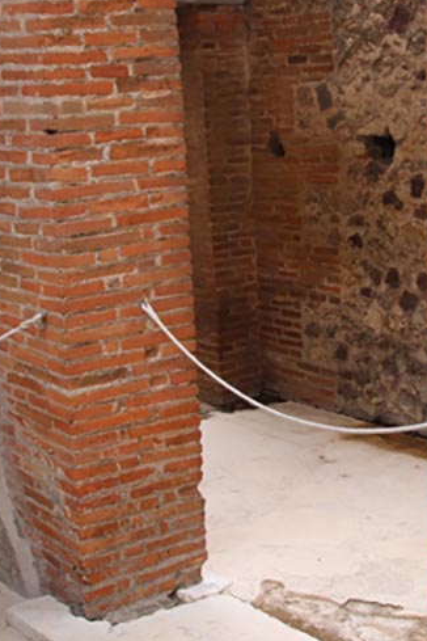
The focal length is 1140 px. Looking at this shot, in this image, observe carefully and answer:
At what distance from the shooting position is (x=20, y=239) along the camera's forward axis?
4.29 metres

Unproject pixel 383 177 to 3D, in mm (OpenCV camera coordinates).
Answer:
(1009, -850, 6738)

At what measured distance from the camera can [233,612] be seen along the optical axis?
4.36 meters

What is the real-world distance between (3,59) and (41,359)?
1.09 meters

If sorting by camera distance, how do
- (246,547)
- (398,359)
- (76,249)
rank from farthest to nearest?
(398,359) > (246,547) > (76,249)

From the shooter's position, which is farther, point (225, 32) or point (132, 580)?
point (225, 32)

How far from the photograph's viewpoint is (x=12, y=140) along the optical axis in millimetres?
4195

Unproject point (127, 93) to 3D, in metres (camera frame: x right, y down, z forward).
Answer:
(-0.31, -0.82, 4.16)

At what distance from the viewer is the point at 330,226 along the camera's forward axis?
7216 millimetres

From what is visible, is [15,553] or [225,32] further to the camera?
[225,32]

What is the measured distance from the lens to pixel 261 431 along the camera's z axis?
696cm

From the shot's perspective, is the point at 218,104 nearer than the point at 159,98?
No

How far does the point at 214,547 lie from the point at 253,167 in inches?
129

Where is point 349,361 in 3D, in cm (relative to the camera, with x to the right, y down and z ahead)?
(87, 26, 727)

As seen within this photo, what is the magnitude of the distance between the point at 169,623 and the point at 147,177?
166 cm

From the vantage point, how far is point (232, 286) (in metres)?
7.87

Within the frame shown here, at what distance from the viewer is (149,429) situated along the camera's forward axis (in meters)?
4.42

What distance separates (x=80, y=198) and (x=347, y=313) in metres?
3.41

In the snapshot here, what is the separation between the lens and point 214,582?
15.3 feet

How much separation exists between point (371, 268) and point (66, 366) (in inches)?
126

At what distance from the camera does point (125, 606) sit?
4462 mm

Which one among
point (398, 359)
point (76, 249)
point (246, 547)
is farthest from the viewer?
point (398, 359)

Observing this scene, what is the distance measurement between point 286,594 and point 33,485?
1144 mm
